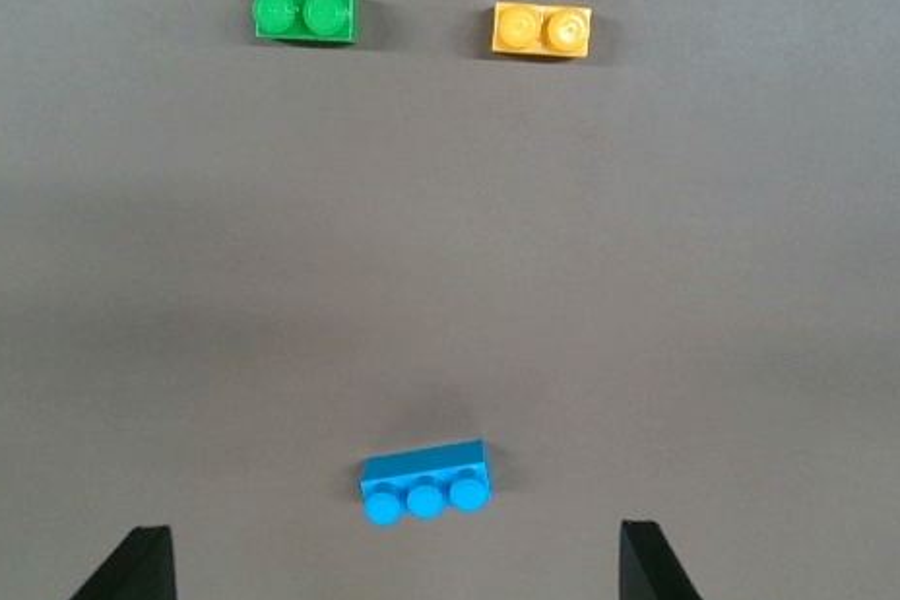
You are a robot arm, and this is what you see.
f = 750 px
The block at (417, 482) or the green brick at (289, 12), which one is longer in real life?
block
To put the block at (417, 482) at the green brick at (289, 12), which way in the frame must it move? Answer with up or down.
up
